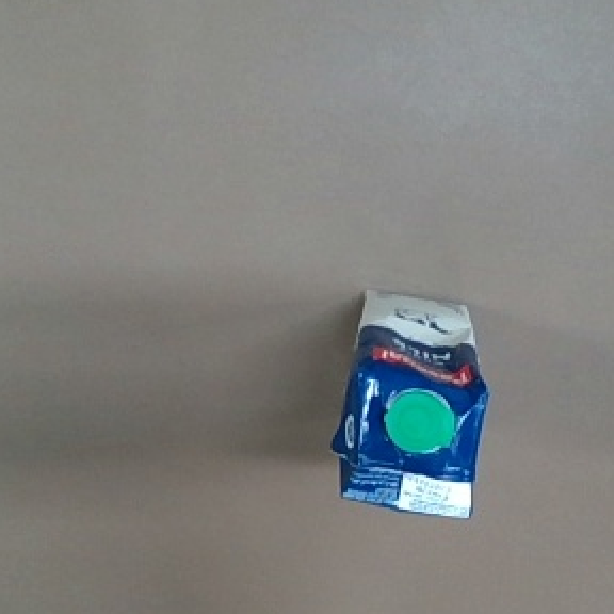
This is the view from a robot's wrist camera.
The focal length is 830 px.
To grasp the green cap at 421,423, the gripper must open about 3.5 cm.
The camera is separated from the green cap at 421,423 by 41.3 cm.
